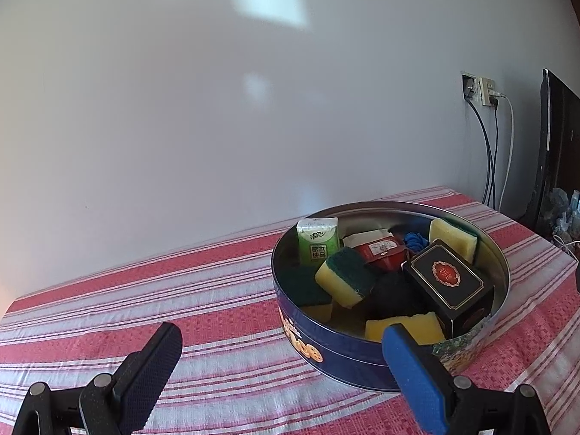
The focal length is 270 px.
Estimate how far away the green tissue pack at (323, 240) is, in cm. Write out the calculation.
Real size: about 4.7 cm
Edge pixels: (298, 242), (339, 240)
Size in the image = sqrt((339 - 298)^2 + (242 - 240)^2) = 41 px
Depth = focal length * real size / size in the image = 270 * 4.7 / 41 = 31.0 cm
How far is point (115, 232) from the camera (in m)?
0.443
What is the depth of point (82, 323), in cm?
32.6
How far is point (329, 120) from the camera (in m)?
0.441
